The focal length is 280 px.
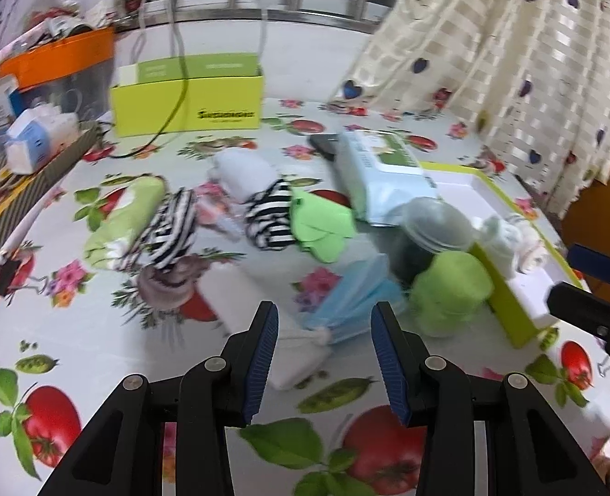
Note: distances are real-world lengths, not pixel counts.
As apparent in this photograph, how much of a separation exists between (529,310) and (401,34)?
0.591 meters

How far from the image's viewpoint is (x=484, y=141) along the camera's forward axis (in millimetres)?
602

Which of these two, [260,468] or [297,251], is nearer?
[260,468]

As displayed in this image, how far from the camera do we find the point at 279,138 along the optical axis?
0.442 metres

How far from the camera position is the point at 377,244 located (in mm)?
285

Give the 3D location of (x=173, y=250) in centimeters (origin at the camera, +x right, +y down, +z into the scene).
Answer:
(-11.0, 0.3, 22.0)

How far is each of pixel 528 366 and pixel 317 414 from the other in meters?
0.204

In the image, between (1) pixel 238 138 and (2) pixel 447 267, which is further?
(1) pixel 238 138

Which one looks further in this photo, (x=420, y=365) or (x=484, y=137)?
(x=484, y=137)

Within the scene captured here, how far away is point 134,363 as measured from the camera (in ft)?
0.544

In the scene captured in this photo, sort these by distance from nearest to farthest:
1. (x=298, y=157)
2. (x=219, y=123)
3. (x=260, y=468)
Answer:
(x=260, y=468) → (x=298, y=157) → (x=219, y=123)

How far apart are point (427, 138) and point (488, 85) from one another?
28.0 cm

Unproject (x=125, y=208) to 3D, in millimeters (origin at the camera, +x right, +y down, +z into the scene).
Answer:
(-170, -36, 227)

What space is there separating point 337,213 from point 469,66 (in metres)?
0.561

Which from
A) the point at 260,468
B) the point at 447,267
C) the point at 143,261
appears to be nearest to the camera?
the point at 260,468

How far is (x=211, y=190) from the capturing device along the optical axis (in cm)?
31.6

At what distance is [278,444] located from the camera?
0.476 ft

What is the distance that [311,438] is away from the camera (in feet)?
0.494

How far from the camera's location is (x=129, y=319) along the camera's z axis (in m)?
0.190

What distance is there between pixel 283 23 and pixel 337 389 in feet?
2.122

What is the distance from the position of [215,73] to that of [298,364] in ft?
1.399

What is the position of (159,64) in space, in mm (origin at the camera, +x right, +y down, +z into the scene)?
(-237, -286, 339)

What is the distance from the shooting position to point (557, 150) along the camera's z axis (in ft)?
1.931
